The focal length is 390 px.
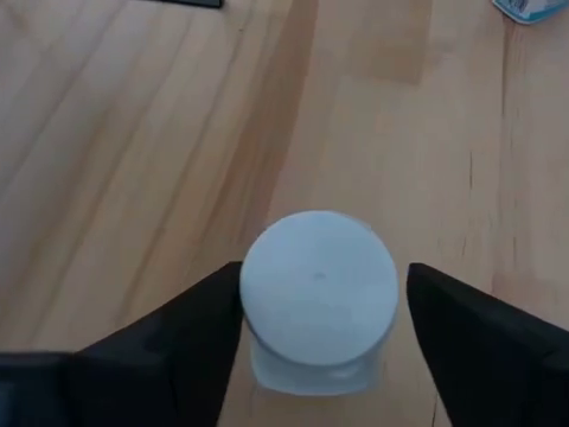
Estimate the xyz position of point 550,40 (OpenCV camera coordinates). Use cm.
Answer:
(16.4, -10.7, 23.0)

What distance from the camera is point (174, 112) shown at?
0.745 feet

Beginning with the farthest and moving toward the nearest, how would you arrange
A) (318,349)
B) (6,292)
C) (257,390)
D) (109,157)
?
(109,157), (6,292), (257,390), (318,349)

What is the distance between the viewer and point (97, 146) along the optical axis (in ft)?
0.72

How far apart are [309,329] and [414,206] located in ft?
0.40

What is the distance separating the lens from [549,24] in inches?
9.28

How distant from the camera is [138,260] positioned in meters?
0.19

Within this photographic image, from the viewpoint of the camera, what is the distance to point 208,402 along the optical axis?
0.08 metres

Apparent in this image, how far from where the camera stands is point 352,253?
0.09 meters

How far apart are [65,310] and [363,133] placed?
6.81 inches

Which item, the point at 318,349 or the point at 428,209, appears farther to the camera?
the point at 428,209

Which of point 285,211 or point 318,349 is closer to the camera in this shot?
point 318,349

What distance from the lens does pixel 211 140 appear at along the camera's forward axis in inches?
8.51

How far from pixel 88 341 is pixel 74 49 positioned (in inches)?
7.54

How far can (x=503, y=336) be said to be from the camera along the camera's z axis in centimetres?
6.5

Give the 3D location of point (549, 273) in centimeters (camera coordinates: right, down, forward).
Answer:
(12.1, 2.7, 17.0)

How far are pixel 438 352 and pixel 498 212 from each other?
12.3cm

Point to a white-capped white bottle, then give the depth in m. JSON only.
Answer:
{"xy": [319, 291], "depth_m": 0.088}
